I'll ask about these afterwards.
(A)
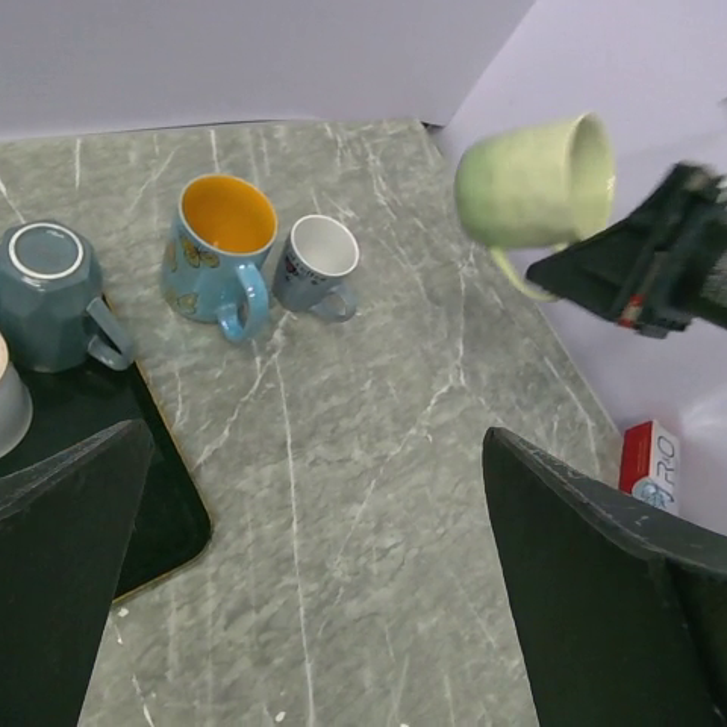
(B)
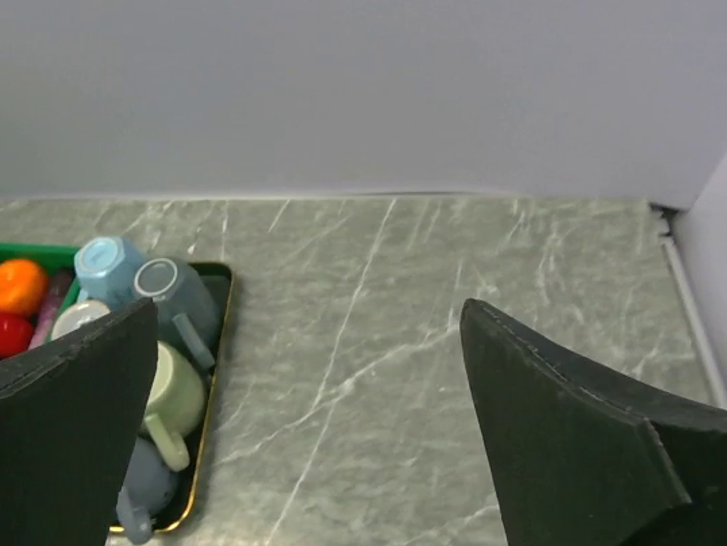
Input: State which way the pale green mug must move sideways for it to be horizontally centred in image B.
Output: right
